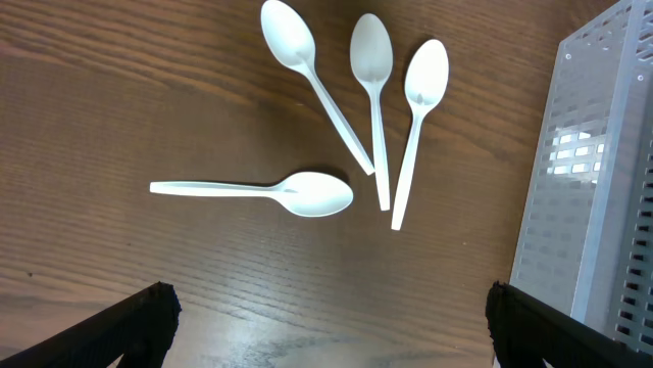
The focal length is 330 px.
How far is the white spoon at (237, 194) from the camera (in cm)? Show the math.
Actual size ≈ 15.2 cm
Edge pixels: (171, 194), (352, 194)
Size in pixels = 352 − 171 = 181 px
Depth = focal length × actual size / size in pixels = 330 × 15.2 / 181 = 27.7 cm
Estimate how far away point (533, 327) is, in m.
0.074
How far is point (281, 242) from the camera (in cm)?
28.6
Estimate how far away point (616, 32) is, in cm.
24.4
